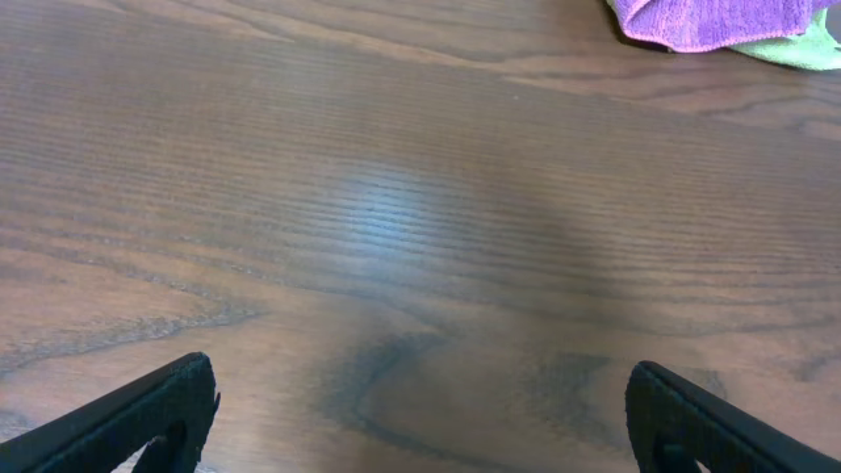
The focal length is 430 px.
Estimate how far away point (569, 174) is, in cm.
25.1
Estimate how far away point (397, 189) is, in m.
0.229
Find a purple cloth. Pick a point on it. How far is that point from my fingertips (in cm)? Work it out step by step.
Where the fingertips would meet: at (415, 391), depth ≈ 9.5 cm
Purple cloth: at (693, 25), depth ≈ 30.8 cm
Ahead = object depth − fingertip depth = 30.8 − 9.5 = 21.3 cm
Right of the fingertips ≈ 20.2 cm
Down from the fingertips ≈ -18.8 cm
Straight-line distance = √(ahead² + right² + down²) = √(21.3² + 20.2² + (-18.8)²) = 34.9 cm
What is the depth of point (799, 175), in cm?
27.7
